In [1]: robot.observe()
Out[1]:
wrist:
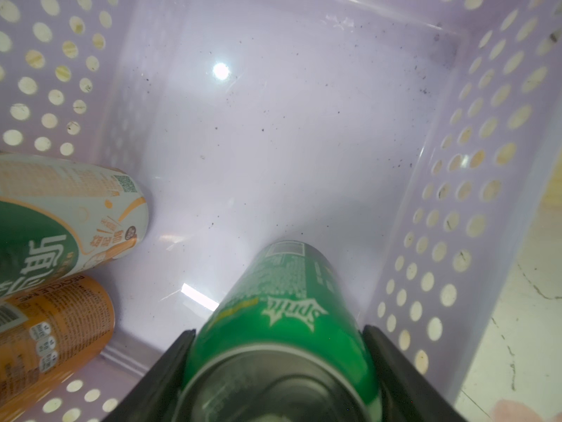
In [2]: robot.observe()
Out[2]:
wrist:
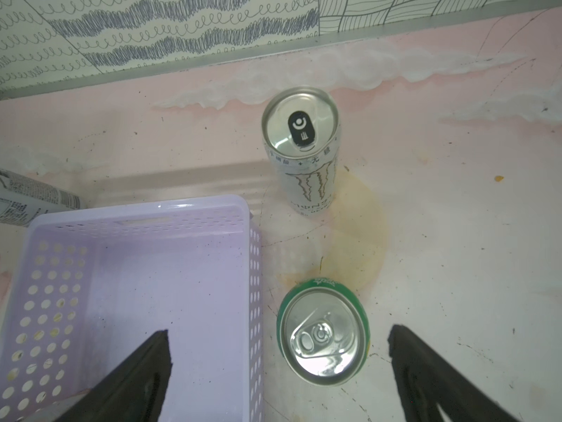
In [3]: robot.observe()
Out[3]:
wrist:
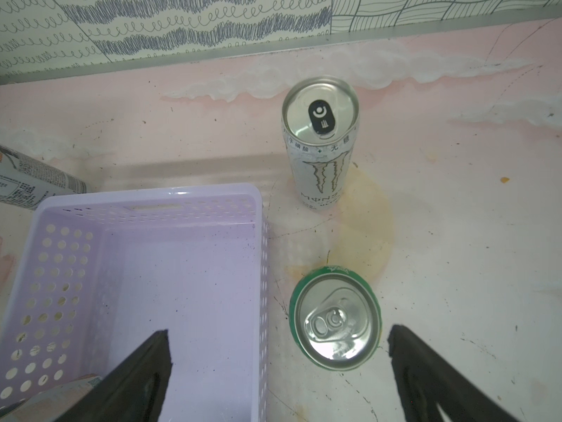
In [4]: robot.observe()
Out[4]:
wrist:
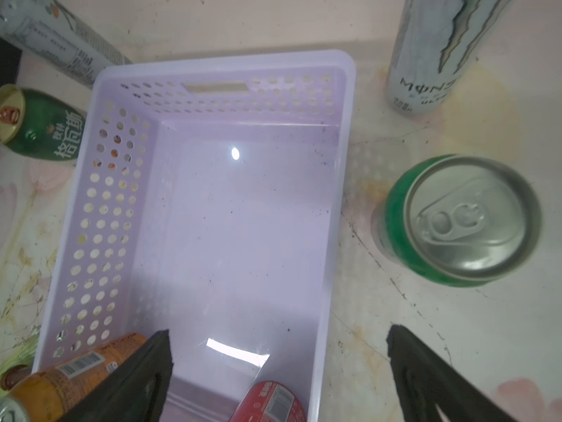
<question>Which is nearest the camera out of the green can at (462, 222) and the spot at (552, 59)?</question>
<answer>The green can at (462, 222), it seems.</answer>
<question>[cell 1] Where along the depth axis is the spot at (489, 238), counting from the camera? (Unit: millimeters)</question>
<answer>Maybe 92 mm.</answer>
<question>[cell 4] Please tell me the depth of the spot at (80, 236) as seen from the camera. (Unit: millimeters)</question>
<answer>Somewhere near 235 mm.</answer>
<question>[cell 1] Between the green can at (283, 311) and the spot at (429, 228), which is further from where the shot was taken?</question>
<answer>That's the spot at (429, 228).</answer>
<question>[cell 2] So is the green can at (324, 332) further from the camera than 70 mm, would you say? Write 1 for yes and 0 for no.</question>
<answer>1</answer>
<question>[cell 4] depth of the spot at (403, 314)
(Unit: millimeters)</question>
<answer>Maybe 213 mm.</answer>
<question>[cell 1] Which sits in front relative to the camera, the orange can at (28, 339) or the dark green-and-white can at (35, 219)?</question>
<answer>Should be the dark green-and-white can.</answer>
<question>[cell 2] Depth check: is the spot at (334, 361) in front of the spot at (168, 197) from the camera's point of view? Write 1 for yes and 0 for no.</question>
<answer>1</answer>
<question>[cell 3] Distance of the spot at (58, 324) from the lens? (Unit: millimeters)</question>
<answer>Depth: 268 mm.</answer>
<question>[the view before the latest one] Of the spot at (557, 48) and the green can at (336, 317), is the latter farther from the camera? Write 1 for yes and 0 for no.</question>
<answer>0</answer>
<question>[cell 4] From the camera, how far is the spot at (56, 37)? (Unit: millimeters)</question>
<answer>Close to 220 mm.</answer>
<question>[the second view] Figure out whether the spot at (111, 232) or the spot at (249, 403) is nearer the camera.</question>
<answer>The spot at (249, 403), it seems.</answer>
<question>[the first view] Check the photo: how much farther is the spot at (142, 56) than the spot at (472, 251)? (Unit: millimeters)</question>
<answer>82 mm, approximately.</answer>
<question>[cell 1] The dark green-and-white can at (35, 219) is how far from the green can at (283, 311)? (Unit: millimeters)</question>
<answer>Looks like 116 mm.</answer>
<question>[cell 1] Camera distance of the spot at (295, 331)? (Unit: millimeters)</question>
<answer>Roughly 66 mm.</answer>
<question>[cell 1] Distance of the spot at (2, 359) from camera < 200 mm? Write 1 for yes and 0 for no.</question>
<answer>1</answer>
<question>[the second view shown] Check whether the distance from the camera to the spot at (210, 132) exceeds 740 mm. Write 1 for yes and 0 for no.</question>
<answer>0</answer>
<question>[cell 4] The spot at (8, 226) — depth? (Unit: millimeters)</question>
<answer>About 375 mm.</answer>
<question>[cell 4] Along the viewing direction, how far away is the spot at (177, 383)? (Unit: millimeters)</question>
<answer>Roughly 263 mm.</answer>
